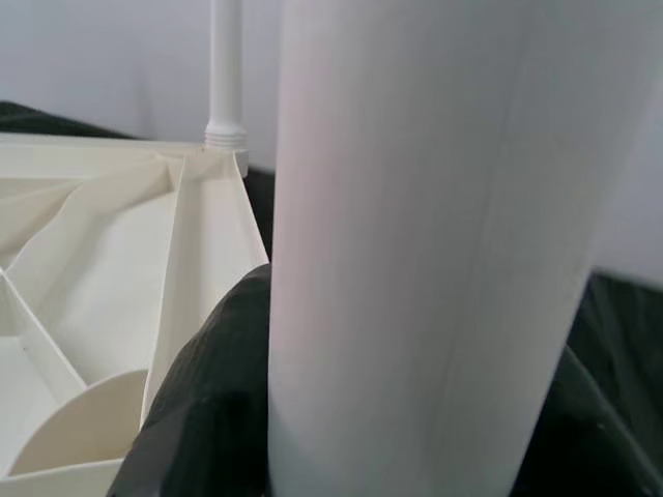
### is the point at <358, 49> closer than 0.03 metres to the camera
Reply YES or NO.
NO

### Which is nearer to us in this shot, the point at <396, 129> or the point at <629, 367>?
the point at <396, 129>

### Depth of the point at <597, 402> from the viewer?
0.061 metres

